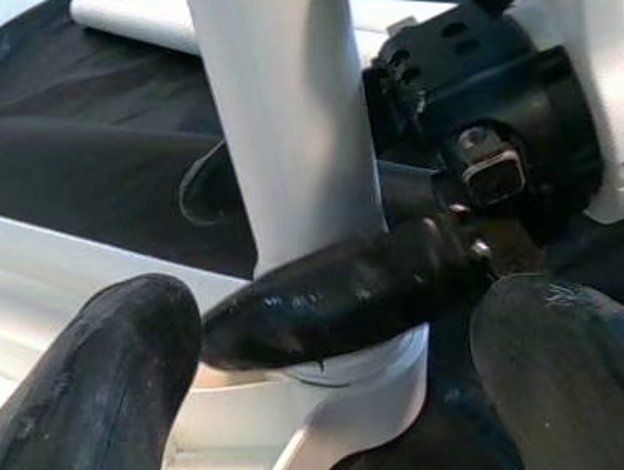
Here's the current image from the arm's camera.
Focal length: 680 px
Input: I'd like to know which is nearer the camera: the surface at (569, 150) or the surface at (70, 325).
Output: surface at (70, 325)
Input: What depth would a depth sensor at the camera report for the surface at (305, 314)? Measure in centimeters. Digits only.
Output: 14.9
Input: Depth reading at the surface at (4, 462)? Measure in centimeters. Digits only.
Output: 5.8
Input: Determine the distance from the surface at (4, 462) to the surface at (305, 314). Measure in centimeters. Digits only.
Output: 9.4
Input: How far from the surface at (445, 84) is the surface at (70, 325)? Measure in centimeters. Digits only.
Output: 10.2
Input: If I'm looking through this camera, how far away is the surface at (498, 229)? Measure in centimeters. Digits only.
Output: 14.7
Input: how far away is the surface at (445, 84) from the camera in this shot
Measure in centimeters. Digits only.
Output: 15.1
